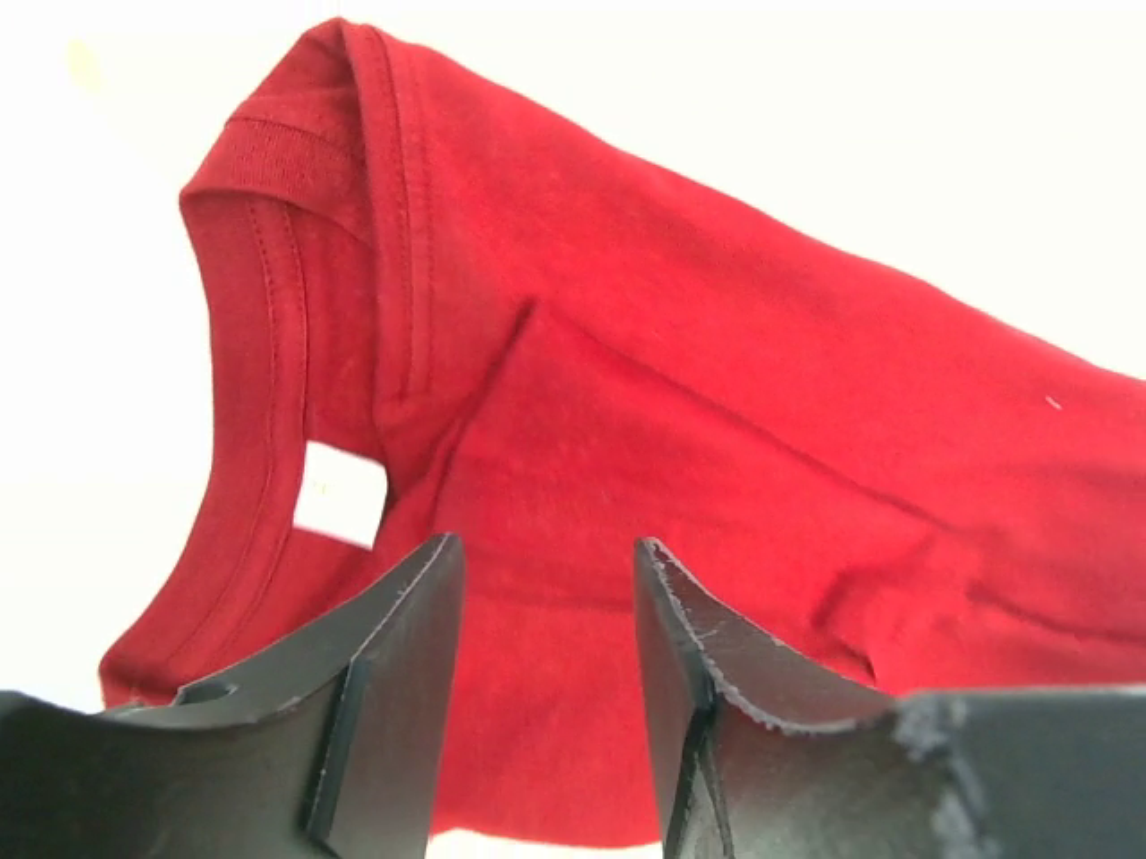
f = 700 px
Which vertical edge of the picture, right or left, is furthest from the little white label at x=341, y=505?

right

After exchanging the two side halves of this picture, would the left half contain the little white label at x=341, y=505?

no

